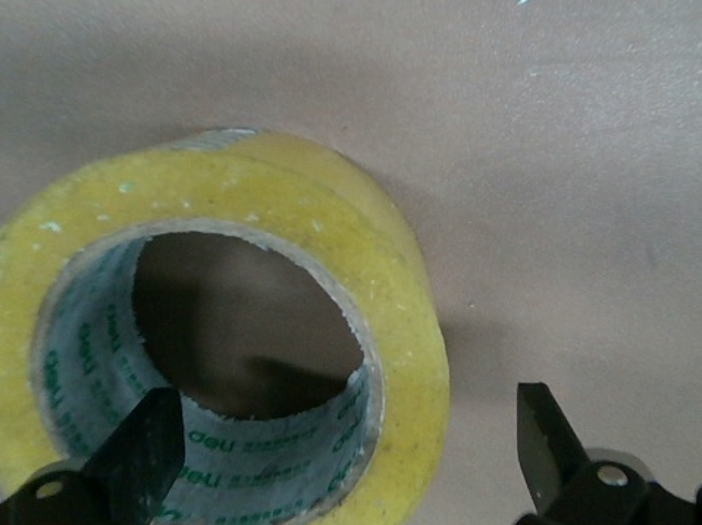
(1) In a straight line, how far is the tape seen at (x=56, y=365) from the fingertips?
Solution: 3.0 inches
